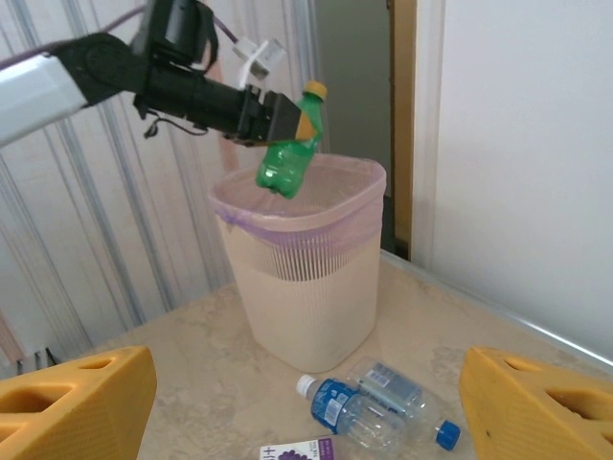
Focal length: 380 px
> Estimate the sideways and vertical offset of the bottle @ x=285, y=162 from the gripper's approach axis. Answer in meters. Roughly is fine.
Left: 0.03 meters / down: 0.07 meters
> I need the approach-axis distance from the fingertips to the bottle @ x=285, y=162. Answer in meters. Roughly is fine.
0.40 meters
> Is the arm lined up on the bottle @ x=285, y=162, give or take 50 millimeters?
No
